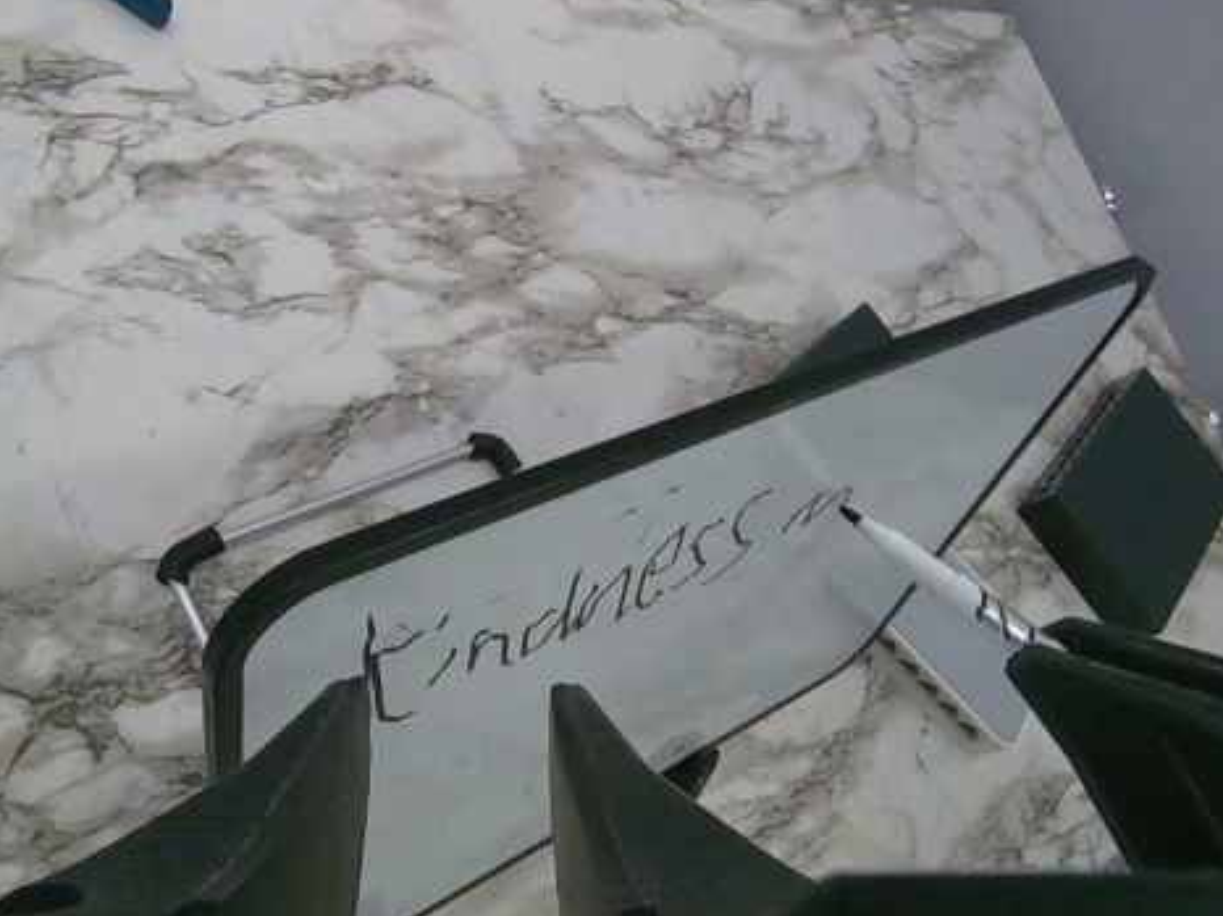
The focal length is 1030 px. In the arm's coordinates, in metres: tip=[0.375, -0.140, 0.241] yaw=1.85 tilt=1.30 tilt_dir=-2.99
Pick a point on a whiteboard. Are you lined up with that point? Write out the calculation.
Whiteboard: at (673, 565)
Going straight down, the gripper lands at: (197, 872)
Error right in the picture ~ 0.077 m
Error up in the picture ~ 0.057 m
Picture right, in the arm's axes = (cos(yaw), sin(yaw)) = (cos(1.85), sin(1.85)) = (-0.276, 0.961)
Picture up, in the arm's axes = (-sin(yaw), cos(yaw)) = (-0.961, -0.276)
Move = error right * picture right + error up * picture up = 0.077 * (-0.276, 0.961) + 0.057 * (-0.961, -0.276) = (-0.076, 0.058) m
Goal = tip + move = (0.375, -0.140) + (-0.076, 0.058) = (0.299, -0.082) m
Length of the move = sqrt((-0.076)**2 + 0.058**2) = 0.096 m
Lined up (within 0.02 m)? 0.096 >= 0.02, so no
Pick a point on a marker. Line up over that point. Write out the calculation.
Marker: at (964, 597)
Going straight down, the gripper lands at: (197, 872)
Error right in the picture ~ 0.165 m
Error up in the picture ~ 0.061 m
Picture right, in the arm's axes = (cos(yaw), sin(yaw)) = (cos(1.85), sin(1.85)) = (-0.276, 0.961)
Picture up, in the arm's axes = (-sin(yaw), cos(yaw)) = (-0.961, -0.276)
Move = error right * picture right + error up * picture up = 0.165 * (-0.276, 0.961) + 0.061 * (-0.961, -0.276) = (-0.104, 0.142) m
Goal = tip + move = (0.375, -0.140) + (-0.104, 0.142) = (0.271, 0.002) m
Length of the move = sqrt((-0.104)**2 + 0.142**2) = 0.176 m
Lined up to begin with (within 0.02 m)? 0.176 >= 0.02, so no
